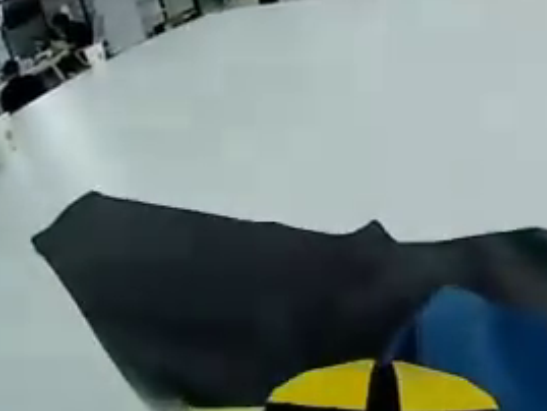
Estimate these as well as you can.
Pixel (381,106) — depth (m)? A rough figure will do. roughly 0.38m
Can you tell me whether pixel (135,251) or pixel (521,385) is closer to the camera? pixel (521,385)
Say the depth of pixel (86,1). [m] A rough figure will do. roughly 5.03m
Could you estimate how far pixel (507,45) is from the camera (m)? A rough figure will do. roughly 0.43m
What's the depth to pixel (407,72) (m)? A rough figure will do. roughly 0.44m
